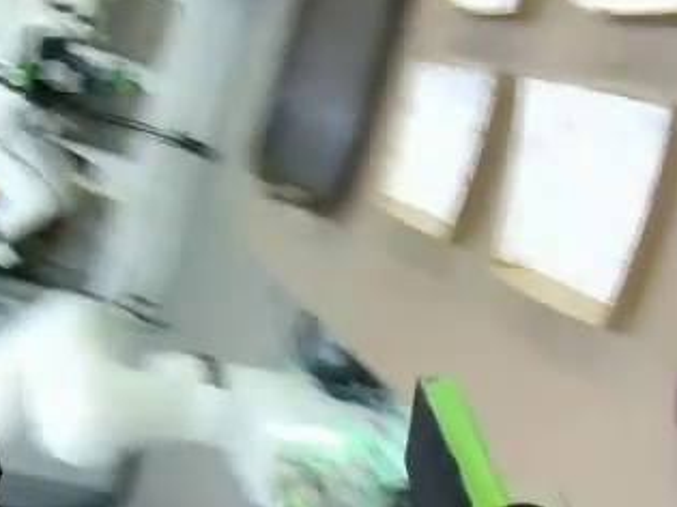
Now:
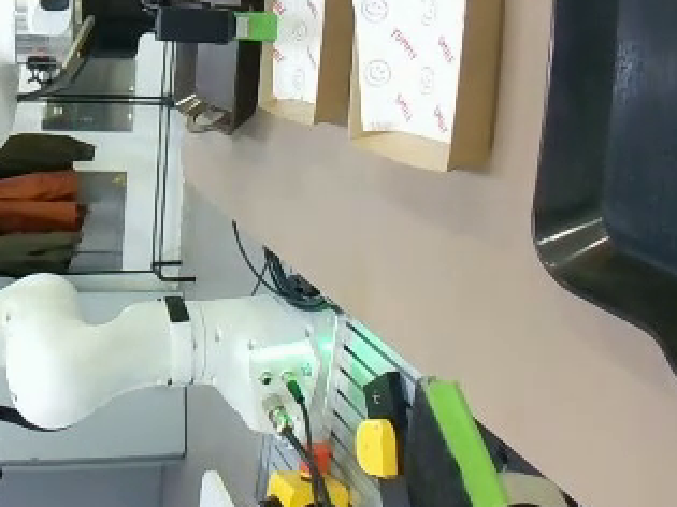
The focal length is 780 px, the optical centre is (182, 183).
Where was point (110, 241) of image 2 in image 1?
[81, 261]
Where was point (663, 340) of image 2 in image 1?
out of view
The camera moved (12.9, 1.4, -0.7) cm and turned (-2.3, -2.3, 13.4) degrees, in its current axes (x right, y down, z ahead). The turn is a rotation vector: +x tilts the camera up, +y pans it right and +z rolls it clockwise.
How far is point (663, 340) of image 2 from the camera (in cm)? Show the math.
Match in image 1: out of view, so can't triangulate
Estimated depth ≈ 25.3 cm
